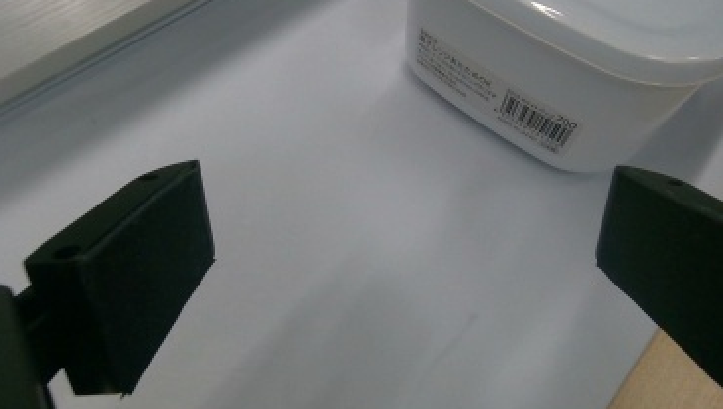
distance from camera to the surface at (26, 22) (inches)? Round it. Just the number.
7
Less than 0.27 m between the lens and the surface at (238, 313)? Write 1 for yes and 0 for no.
1
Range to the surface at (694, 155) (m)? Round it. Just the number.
0.17
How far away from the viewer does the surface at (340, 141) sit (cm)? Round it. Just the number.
17
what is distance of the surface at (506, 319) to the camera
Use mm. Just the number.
139
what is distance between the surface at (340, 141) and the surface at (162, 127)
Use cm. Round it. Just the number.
7
